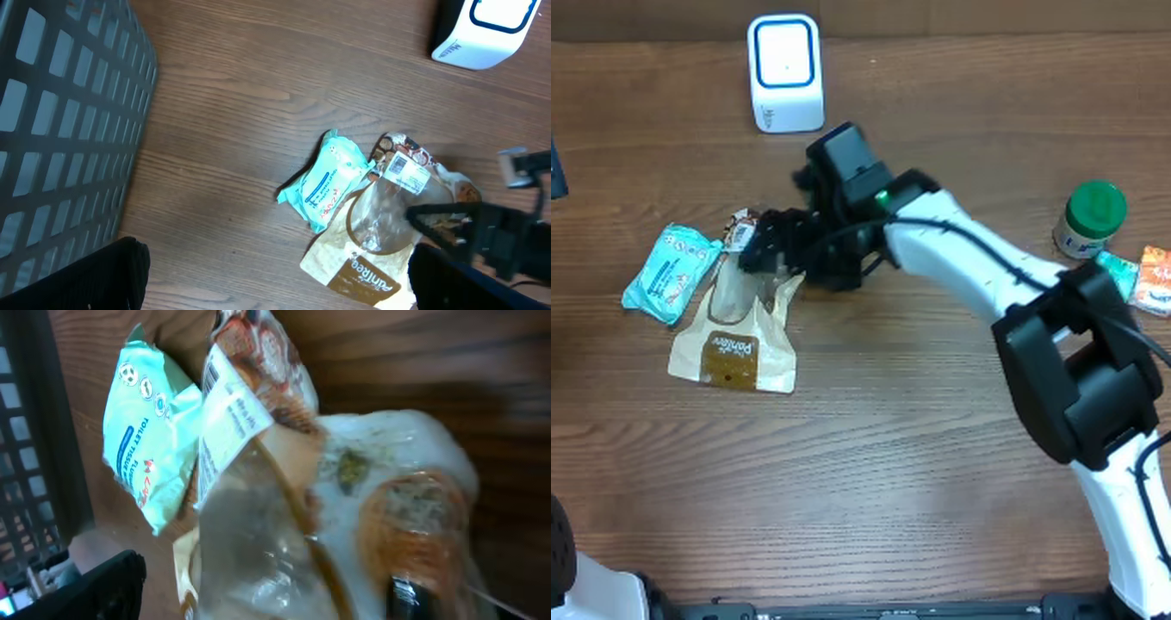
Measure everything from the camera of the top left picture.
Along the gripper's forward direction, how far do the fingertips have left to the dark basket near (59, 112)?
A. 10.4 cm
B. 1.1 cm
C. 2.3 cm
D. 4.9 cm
A
